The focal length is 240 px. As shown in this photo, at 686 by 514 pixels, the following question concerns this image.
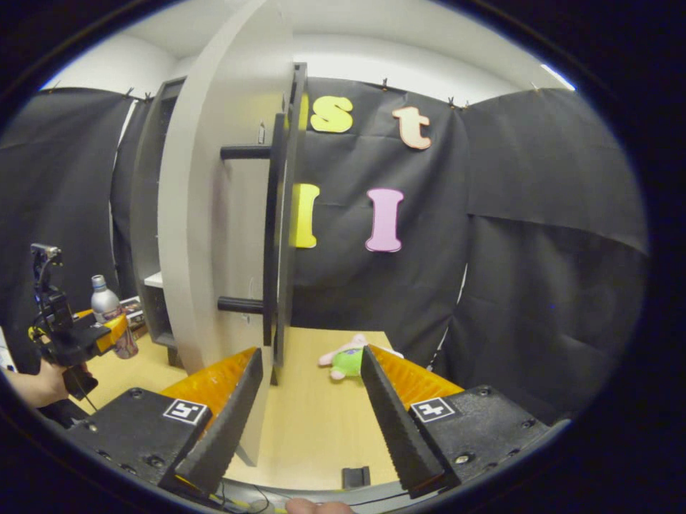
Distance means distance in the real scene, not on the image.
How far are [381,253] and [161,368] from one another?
34.68 inches

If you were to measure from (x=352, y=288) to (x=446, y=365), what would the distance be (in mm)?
683

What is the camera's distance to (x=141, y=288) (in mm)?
334

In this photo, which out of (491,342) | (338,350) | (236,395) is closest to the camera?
(236,395)

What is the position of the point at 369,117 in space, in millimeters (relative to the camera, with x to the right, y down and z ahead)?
(150, -719, 861)

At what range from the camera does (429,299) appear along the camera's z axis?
3.132 feet

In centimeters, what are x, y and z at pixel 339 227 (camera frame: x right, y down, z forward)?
(-1.4, -13.0, 88.3)

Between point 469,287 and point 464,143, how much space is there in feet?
2.486

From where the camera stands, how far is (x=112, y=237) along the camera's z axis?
0.613 m

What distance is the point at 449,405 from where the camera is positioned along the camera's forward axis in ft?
0.220

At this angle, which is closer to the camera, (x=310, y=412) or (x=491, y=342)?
(x=310, y=412)

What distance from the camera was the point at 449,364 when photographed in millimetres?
928

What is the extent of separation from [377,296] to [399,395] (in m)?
0.862

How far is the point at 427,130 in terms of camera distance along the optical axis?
0.864m

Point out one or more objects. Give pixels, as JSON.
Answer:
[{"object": "bottle", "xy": [106, 314]}, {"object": "open door", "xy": [211, 214]}, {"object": "table", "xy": [311, 442]}]

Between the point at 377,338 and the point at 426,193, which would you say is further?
the point at 426,193

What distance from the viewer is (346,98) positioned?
0.847m

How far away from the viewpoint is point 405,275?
929 millimetres
